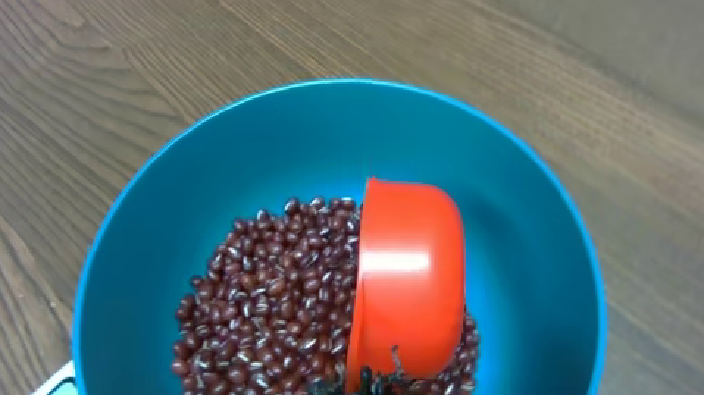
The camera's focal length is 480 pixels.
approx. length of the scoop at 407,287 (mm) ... 53
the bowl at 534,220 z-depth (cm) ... 18.0
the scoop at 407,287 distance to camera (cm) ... 12.3
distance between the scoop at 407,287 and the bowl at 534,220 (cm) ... 7.9
